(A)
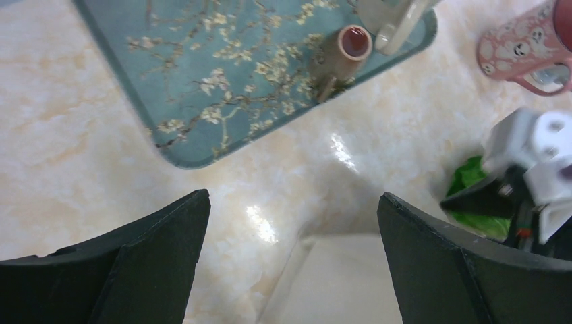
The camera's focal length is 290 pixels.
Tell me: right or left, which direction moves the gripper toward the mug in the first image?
Right

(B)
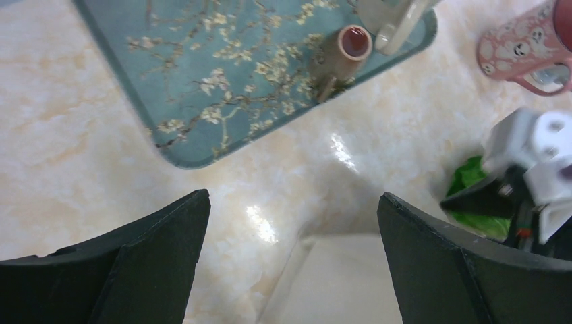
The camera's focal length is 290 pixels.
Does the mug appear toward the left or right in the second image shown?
Right

